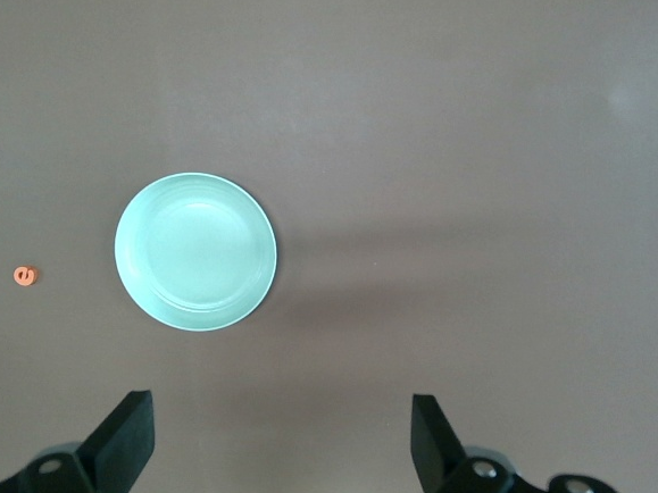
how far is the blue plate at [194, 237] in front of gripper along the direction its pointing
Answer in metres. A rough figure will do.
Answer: The gripper's remaining advance to be level with the blue plate is 0.40 m.
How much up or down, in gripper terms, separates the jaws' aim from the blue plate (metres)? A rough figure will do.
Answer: According to the wrist camera, the blue plate sits relative to the claw's center line at 0.02 m up.
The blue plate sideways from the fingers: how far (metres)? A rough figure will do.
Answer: Compared with the fingertips, the blue plate sits off to the side by 0.14 m left.
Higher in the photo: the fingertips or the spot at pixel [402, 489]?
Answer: The fingertips are higher in the photo.
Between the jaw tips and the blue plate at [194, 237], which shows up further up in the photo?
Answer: The blue plate at [194, 237] is further up in the photo.
